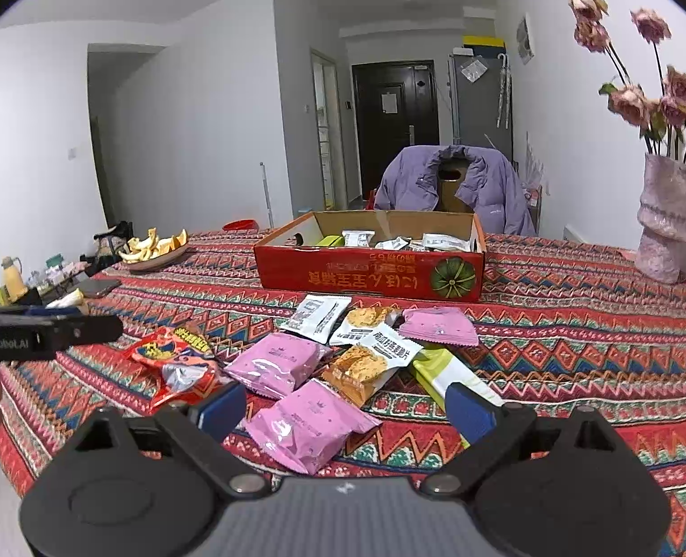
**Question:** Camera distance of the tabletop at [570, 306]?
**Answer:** 0.37 m

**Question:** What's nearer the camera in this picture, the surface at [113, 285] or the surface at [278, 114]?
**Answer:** The surface at [113, 285]

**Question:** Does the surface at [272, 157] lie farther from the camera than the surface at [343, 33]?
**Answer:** No

